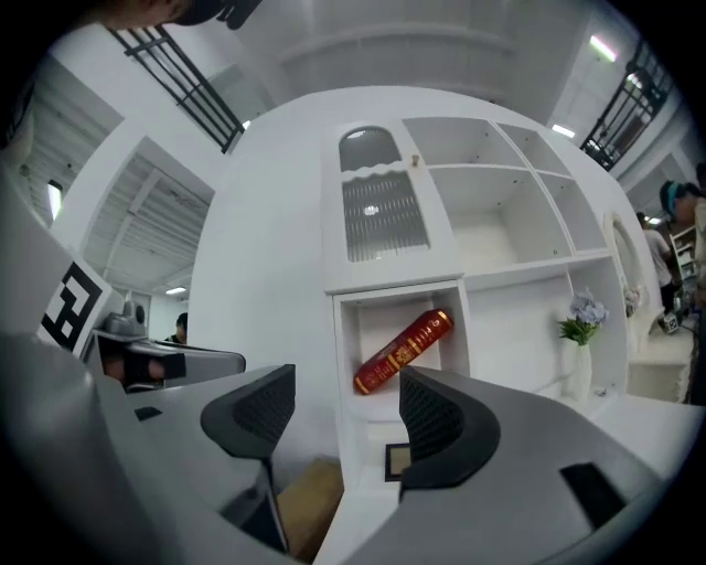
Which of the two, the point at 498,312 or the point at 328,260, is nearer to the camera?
the point at 328,260

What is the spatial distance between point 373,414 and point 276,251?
0.727m

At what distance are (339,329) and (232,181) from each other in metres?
1.459

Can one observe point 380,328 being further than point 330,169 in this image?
Yes

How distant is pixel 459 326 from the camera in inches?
12.55

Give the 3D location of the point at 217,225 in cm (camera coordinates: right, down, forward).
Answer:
(-91.7, -38.5, 91.8)

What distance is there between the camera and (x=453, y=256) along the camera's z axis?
12.30 inches

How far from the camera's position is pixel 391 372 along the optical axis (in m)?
0.349

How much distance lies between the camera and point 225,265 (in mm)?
801

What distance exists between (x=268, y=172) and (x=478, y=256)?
1.265 m

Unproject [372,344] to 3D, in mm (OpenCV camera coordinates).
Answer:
(64, 208, 533)

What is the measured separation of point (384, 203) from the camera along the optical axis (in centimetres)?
38.3

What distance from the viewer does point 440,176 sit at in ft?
1.351

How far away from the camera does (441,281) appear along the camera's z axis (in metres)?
0.320

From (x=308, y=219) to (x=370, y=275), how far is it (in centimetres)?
53.9

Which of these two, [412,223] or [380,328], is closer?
[412,223]

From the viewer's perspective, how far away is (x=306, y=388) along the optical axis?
554 mm

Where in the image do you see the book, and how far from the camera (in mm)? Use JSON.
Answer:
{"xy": [404, 351], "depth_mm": 353}
